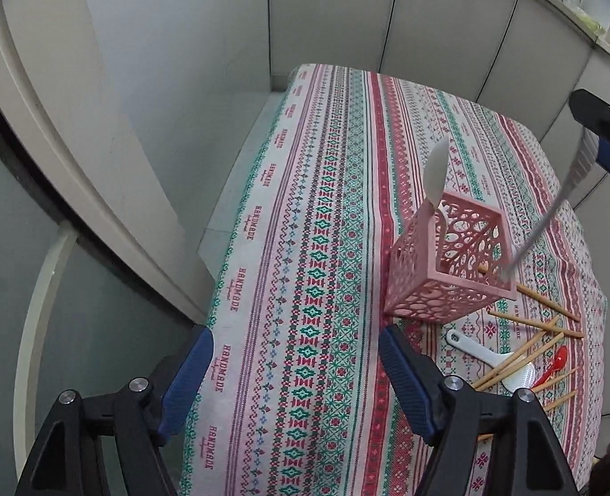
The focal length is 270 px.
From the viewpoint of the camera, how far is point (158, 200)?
216mm

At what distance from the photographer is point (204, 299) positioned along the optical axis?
13.93 inches

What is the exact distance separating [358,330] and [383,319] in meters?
0.027

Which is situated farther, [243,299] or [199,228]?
[199,228]

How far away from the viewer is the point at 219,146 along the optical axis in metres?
0.623

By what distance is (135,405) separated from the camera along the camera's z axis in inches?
2.25

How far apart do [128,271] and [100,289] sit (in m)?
0.040

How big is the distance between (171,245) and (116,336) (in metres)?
0.107

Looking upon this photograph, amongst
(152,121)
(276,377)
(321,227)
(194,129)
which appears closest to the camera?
(276,377)

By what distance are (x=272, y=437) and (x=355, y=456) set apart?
7.3 cm

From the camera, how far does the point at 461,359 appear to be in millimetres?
222

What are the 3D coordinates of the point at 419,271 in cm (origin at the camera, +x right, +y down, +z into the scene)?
(7.6, 1.5, 16.9)

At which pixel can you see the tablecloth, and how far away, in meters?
(306, 269), 0.255 meters

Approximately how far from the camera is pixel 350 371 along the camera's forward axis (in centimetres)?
21.4

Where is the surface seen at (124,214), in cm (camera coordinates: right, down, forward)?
(-13.2, -2.6, 16.9)

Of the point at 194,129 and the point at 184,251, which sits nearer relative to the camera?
the point at 184,251

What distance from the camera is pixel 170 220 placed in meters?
0.244

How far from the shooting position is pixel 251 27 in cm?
58.5
